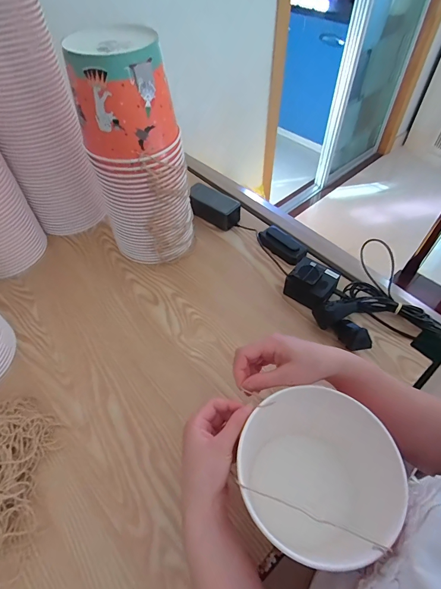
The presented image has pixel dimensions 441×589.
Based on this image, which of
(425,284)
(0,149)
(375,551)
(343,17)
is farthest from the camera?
(343,17)

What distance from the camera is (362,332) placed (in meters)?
0.524

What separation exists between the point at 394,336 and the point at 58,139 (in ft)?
2.283

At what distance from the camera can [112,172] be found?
1.793 feet

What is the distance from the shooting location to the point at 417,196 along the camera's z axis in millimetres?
2134

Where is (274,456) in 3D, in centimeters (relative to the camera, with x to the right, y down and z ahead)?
(7.5, 22.5, 47.1)

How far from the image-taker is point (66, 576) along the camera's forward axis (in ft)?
1.271

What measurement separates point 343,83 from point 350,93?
0.081 metres

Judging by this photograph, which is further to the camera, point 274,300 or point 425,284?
point 425,284

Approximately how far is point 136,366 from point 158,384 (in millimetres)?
49

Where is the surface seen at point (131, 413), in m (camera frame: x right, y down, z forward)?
(-0.132, 0.177, 0.501)

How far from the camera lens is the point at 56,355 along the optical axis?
56.2cm

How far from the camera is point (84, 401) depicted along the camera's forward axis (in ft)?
1.679

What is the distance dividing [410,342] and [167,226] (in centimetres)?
47.0

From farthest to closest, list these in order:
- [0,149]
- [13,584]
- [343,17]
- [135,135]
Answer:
[343,17] > [0,149] > [135,135] > [13,584]

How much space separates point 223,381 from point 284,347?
170 mm

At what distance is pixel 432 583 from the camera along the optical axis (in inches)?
9.41

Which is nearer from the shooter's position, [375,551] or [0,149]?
[375,551]

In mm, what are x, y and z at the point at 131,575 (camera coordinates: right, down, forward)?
(-103, 325, 391)

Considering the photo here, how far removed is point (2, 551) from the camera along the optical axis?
15.67 inches

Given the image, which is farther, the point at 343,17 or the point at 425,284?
the point at 343,17

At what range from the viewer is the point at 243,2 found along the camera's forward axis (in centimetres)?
117.7

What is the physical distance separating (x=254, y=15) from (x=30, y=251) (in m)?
1.150
